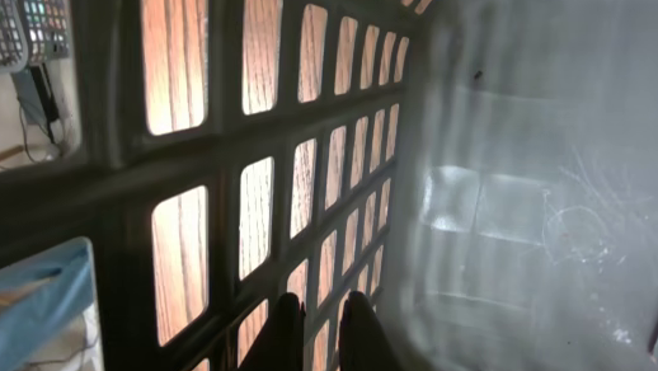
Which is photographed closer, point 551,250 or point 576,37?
point 576,37

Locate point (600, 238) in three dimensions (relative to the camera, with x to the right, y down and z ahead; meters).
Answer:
(0.126, 0.024, 0.196)

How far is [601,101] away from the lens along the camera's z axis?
180mm

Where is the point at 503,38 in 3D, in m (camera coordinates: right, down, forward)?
(0.078, -0.066, 0.184)

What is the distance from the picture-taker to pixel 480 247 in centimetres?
21.4

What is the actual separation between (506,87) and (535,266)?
9.0 cm

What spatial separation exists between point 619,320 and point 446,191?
10.2 centimetres

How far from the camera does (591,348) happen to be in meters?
0.21

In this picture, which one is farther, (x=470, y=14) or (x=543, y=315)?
(x=543, y=315)

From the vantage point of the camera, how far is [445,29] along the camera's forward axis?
0.19 metres

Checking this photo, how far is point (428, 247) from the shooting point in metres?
0.22

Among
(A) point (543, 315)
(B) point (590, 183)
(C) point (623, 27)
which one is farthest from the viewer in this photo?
(A) point (543, 315)

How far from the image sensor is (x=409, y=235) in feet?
0.73

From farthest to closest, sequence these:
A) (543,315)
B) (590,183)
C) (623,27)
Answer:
(543,315)
(590,183)
(623,27)

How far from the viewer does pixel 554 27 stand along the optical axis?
177 mm

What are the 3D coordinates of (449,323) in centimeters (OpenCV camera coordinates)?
(6.6, 7.5, 23.1)

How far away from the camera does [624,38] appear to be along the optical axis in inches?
6.75

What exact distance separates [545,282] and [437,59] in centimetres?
12.3

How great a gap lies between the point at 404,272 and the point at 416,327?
0.112 ft

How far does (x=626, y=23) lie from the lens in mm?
170

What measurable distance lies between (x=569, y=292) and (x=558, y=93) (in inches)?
3.85

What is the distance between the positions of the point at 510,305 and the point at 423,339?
0.169 ft
